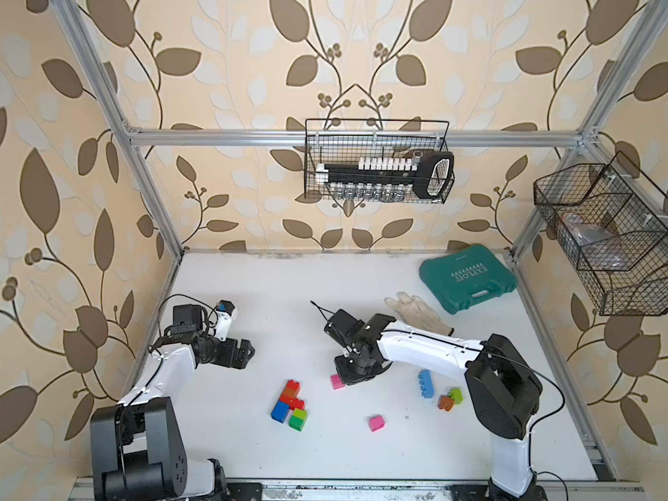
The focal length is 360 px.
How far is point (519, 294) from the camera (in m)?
1.11
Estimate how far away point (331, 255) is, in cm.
125.8
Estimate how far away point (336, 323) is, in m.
0.74
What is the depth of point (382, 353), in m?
0.65
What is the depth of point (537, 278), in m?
1.19
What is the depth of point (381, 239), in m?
1.23
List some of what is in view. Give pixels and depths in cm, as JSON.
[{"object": "dark green lego brick", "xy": [296, 422], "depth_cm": 84.5}, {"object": "dark blue lego brick", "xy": [280, 411], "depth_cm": 87.9}, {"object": "green plastic tool case", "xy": [459, 277], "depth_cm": 109.0}]
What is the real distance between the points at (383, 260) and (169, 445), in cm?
91.8
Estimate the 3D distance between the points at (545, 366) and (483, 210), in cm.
49.7
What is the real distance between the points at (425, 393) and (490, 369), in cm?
43.5
